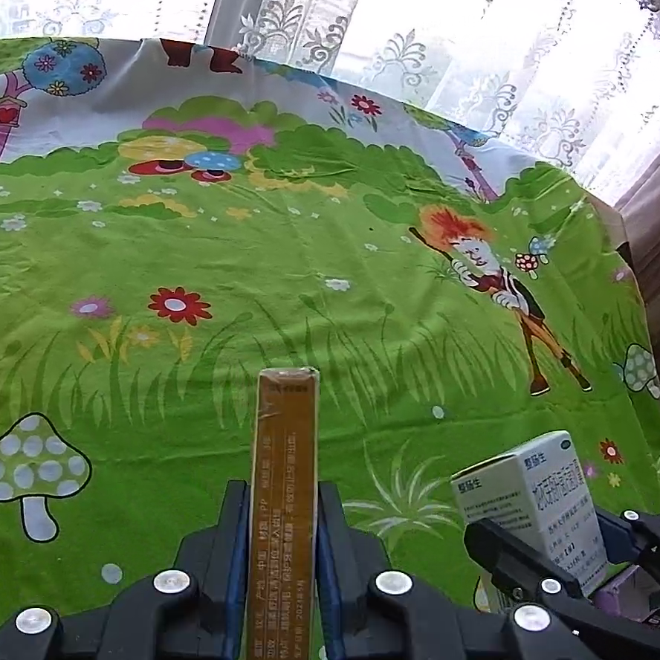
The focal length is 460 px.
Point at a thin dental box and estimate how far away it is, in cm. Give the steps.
Location: (282, 529)
Edge pixels: (250, 530), (314, 532)
Apparent size = sqrt((314 - 250)^2 + (532 - 530)^2) = 64 px
True size: about 1.4 cm
Distance = focal length * true size / apparent size = 460 * 1.4 / 64 = 10.1 cm
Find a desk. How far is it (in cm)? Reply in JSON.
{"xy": [212, 247], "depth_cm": 34.0}
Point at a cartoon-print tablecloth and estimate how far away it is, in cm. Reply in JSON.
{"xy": [137, 380], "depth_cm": 25.5}
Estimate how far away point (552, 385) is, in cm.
37.3
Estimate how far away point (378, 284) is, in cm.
37.1
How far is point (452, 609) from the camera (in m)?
0.069
